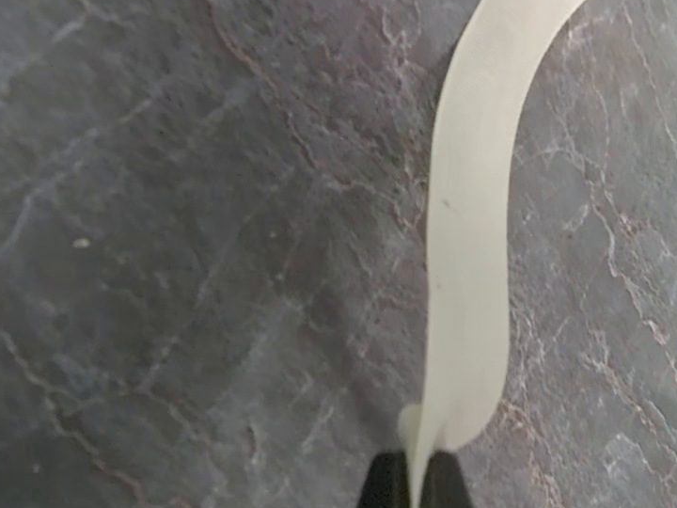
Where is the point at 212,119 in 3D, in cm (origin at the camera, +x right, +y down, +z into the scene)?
(-2.1, -2.2, 11.0)

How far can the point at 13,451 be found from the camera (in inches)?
4.12

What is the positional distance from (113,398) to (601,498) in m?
0.146

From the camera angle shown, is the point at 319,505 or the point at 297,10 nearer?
the point at 297,10

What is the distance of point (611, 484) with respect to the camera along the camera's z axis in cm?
19.3

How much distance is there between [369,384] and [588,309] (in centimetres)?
7.4

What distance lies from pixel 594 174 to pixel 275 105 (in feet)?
0.324

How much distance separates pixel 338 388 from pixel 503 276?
0.049m

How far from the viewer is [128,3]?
0.099 meters

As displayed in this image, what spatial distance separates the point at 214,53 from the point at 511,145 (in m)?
0.076

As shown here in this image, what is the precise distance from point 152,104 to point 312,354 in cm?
5.4

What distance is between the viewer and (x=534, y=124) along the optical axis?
0.502 ft

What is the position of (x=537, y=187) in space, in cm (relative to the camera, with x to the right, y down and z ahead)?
(5.2, -1.6, 15.7)

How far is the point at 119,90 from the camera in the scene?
10.1 cm

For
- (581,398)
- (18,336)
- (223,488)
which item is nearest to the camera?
(18,336)

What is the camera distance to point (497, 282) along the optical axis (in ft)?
0.506

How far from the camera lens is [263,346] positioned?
123 millimetres

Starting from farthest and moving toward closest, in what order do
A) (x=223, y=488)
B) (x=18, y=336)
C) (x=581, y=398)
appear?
(x=581, y=398)
(x=223, y=488)
(x=18, y=336)

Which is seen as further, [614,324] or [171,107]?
[614,324]

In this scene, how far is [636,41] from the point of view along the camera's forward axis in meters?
0.171

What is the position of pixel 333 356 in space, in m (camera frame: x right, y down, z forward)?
(0.000, 0.018, 0.132)

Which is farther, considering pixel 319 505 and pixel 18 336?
pixel 319 505

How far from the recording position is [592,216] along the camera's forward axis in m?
0.171
